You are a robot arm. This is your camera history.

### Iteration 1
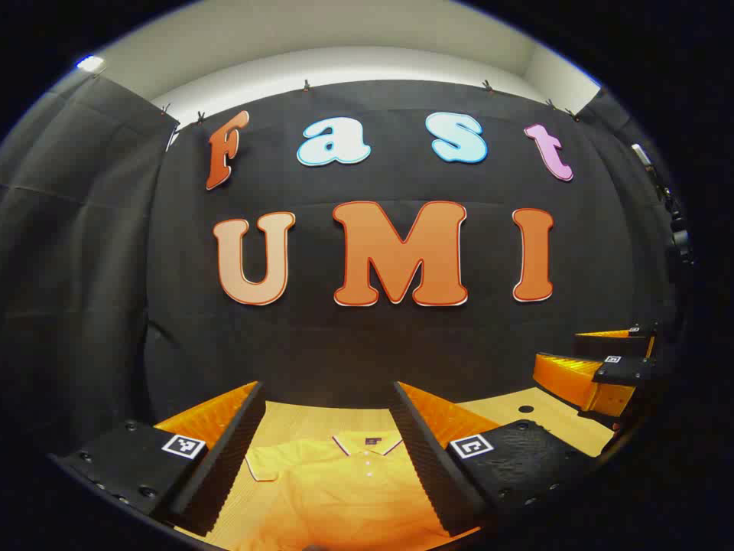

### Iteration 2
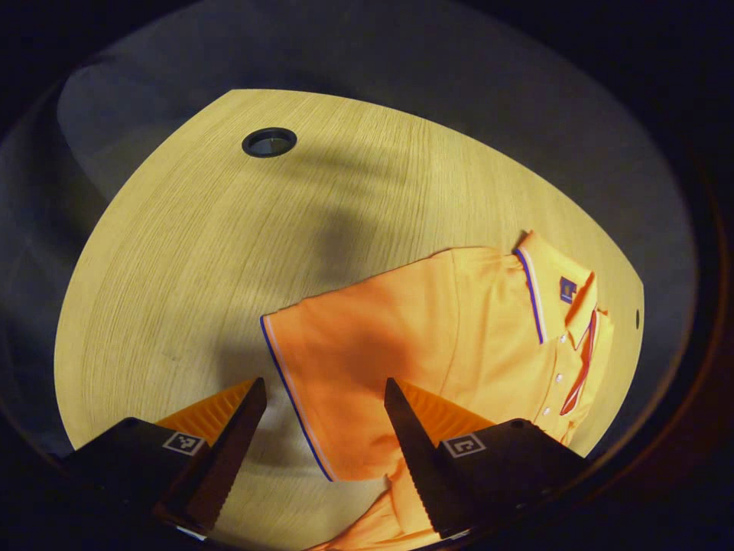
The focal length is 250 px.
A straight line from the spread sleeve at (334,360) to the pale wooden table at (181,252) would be 14.9 cm long.
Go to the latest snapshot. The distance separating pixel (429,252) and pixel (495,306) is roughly 7.5 cm.
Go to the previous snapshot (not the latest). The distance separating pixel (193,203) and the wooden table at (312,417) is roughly 96.1 cm.
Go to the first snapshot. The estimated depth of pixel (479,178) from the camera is 66.9 cm.
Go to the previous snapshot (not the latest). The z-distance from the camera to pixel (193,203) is 73.1 cm.
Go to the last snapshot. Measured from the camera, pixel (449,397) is 15.8 cm away.
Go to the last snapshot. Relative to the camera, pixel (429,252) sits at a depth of 19.1 cm.
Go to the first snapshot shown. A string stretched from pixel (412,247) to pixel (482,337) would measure 37.7 cm.
